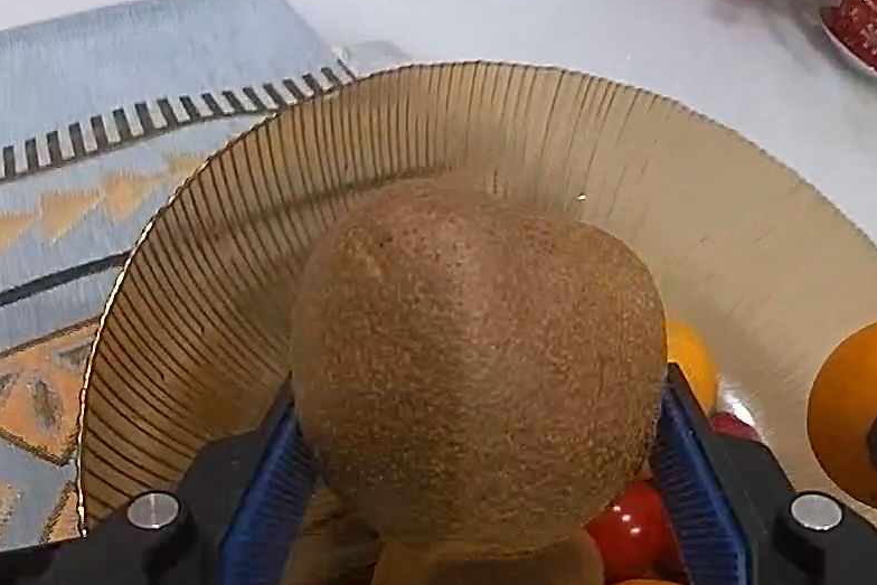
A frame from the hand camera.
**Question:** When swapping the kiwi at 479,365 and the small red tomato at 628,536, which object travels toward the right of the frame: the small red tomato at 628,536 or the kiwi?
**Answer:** the kiwi

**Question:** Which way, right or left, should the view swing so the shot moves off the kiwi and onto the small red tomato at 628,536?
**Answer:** right

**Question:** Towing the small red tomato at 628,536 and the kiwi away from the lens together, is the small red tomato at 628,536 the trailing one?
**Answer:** no

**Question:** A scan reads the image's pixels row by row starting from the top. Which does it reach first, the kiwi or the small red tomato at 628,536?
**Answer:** the kiwi

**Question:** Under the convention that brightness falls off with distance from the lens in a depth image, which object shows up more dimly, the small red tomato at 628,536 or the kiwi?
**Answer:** the small red tomato

